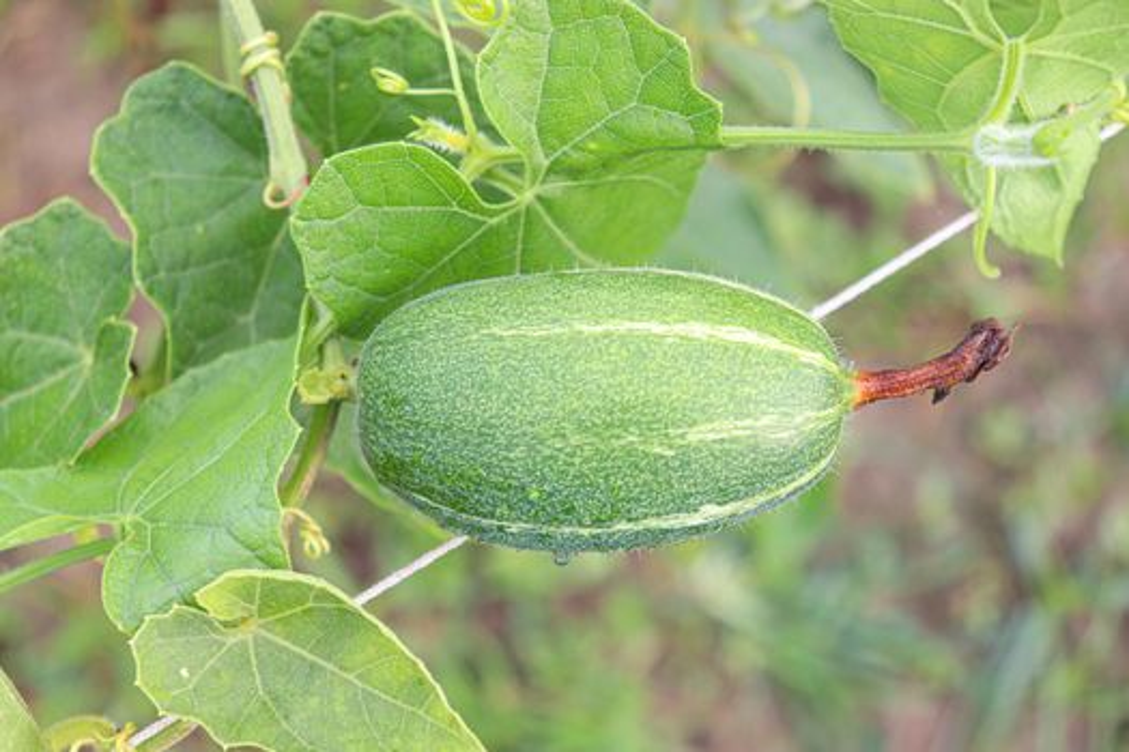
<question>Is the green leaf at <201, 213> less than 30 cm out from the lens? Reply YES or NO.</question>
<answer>NO.</answer>
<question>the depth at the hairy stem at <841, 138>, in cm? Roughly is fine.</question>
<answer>31</answer>
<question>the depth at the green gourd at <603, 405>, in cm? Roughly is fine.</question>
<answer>29</answer>
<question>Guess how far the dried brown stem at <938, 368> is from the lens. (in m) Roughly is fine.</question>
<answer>0.31</answer>
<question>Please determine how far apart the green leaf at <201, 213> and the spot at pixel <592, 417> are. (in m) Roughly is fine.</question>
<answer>0.10</answer>
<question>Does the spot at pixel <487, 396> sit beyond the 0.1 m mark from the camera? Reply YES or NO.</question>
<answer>YES.</answer>
